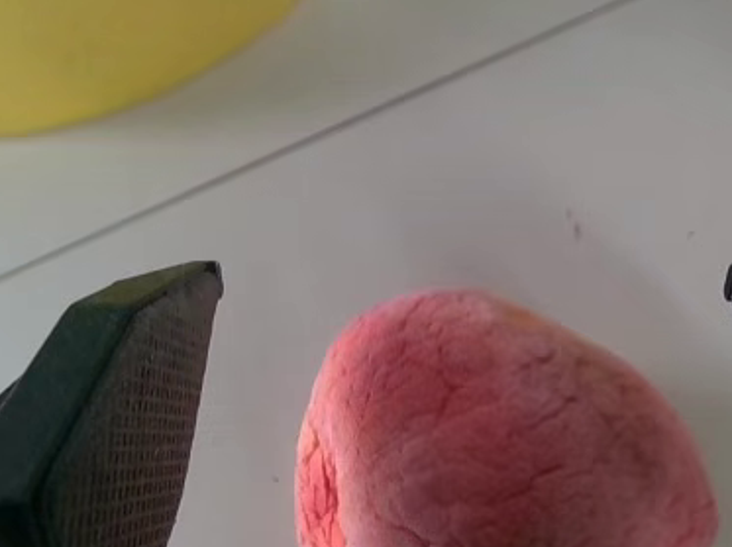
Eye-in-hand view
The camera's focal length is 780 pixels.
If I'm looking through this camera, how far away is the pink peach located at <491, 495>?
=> Approx. 4.0 in
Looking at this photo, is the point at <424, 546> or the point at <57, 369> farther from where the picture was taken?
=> The point at <424, 546>
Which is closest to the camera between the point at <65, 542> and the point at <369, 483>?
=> The point at <65, 542>
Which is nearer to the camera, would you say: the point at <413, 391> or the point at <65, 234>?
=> The point at <413, 391>
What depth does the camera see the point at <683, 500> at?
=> Approx. 4.1 in
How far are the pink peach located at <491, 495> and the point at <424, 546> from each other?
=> Approx. 0.4 in
